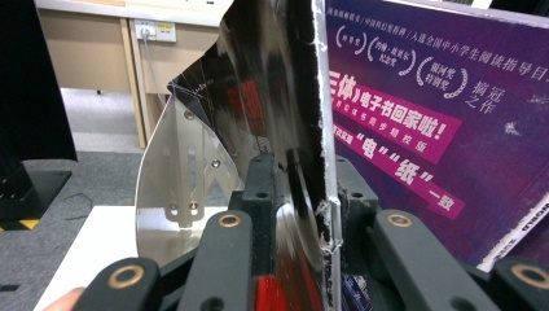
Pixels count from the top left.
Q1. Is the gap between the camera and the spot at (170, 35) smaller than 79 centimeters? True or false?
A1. False

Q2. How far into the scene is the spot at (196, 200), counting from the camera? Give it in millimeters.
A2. Approx. 293 millimeters

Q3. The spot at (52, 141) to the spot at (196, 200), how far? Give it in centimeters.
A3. Approx. 111 centimeters

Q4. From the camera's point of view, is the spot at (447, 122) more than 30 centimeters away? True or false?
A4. False

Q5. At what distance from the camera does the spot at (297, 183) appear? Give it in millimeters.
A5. Approx. 86 millimeters

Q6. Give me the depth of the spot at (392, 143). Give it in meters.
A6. Approx. 0.16 meters

